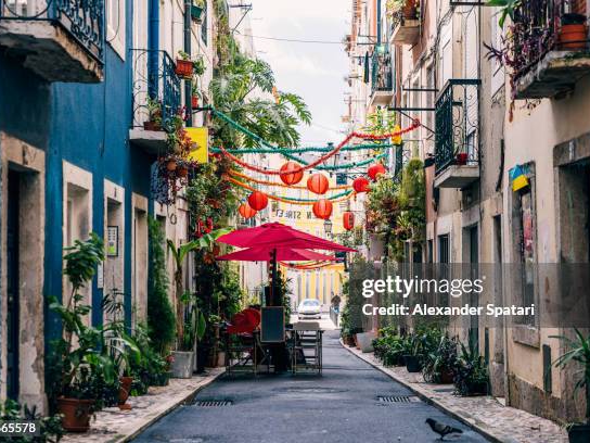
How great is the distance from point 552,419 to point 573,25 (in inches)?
189

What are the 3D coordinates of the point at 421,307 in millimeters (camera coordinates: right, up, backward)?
(2700, -1842, -24341)

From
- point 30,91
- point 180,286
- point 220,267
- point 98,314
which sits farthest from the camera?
point 220,267

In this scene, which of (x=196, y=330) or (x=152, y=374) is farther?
(x=196, y=330)

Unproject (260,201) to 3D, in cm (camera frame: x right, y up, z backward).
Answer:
(-80, 47, -2668)

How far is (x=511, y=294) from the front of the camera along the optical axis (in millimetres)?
15811

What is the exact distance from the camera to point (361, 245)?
47107mm

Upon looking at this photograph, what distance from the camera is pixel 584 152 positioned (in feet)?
37.3

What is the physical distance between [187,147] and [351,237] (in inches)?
1049

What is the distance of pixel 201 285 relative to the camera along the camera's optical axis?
24.9 metres

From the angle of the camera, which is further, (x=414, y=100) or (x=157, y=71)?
(x=414, y=100)

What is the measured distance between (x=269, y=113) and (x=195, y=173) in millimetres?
5483

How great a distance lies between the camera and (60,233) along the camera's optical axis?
42.8 ft

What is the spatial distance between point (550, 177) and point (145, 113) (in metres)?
7.96

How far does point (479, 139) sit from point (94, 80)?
820cm

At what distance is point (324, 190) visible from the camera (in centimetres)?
2741

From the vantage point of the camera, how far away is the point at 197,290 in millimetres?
24959

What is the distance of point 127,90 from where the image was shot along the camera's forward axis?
17550mm

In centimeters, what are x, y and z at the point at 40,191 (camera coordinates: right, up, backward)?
(-268, 31, -1196)

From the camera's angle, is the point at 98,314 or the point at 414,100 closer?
the point at 98,314

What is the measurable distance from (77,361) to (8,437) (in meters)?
3.19

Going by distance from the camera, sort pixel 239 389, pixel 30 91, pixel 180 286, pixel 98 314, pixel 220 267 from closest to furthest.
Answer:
pixel 30 91 → pixel 98 314 → pixel 239 389 → pixel 180 286 → pixel 220 267

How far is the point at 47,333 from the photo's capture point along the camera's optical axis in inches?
486
